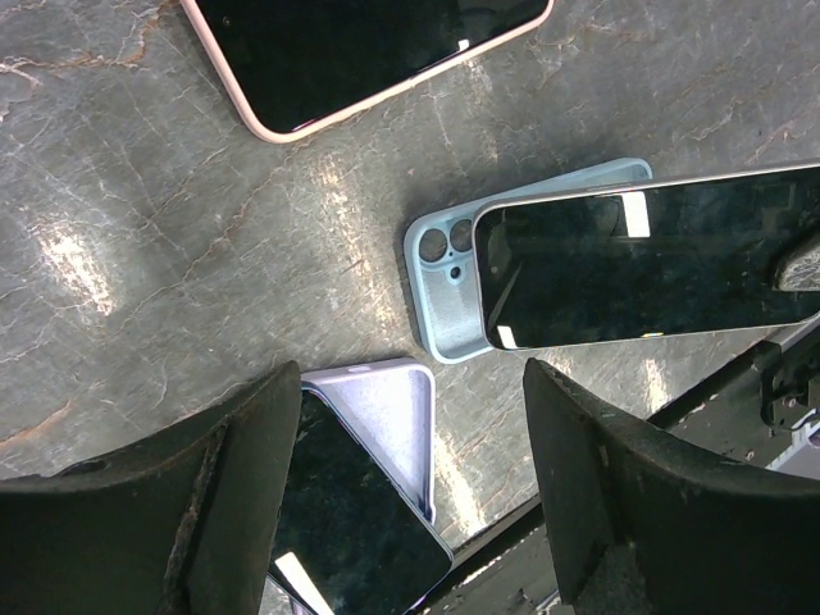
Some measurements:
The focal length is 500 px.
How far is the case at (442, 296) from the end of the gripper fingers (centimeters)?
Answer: 10.7 cm.
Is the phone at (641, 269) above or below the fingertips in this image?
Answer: Above.
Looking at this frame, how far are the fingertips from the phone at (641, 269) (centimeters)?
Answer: 11.5 cm.
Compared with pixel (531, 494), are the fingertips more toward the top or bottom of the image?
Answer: Top.
